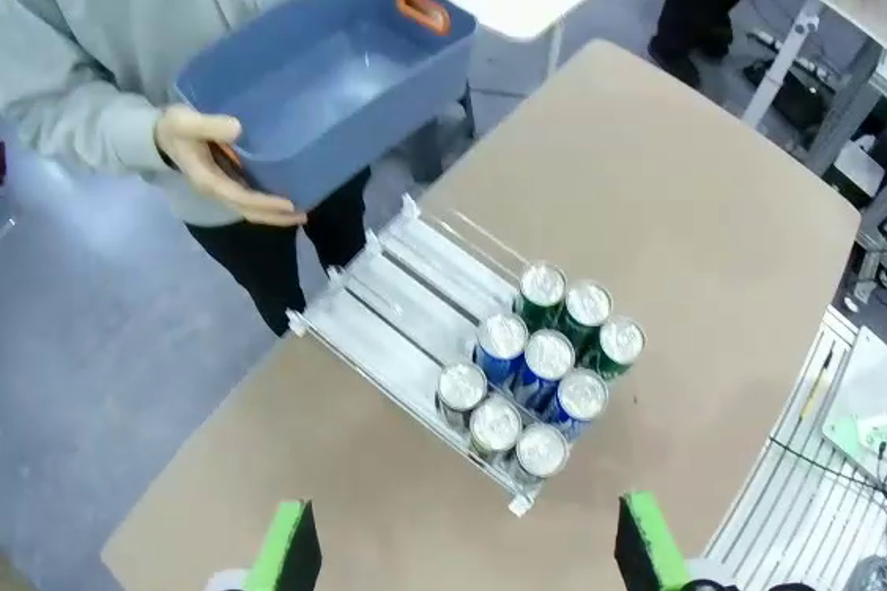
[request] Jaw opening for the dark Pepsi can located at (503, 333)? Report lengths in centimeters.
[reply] 4.7 cm.
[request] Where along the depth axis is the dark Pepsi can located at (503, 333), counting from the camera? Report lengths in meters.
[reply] 0.582 m.
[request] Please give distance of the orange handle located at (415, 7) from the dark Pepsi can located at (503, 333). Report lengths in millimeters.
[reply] 379 mm.
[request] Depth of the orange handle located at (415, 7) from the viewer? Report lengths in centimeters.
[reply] 56.4 cm.
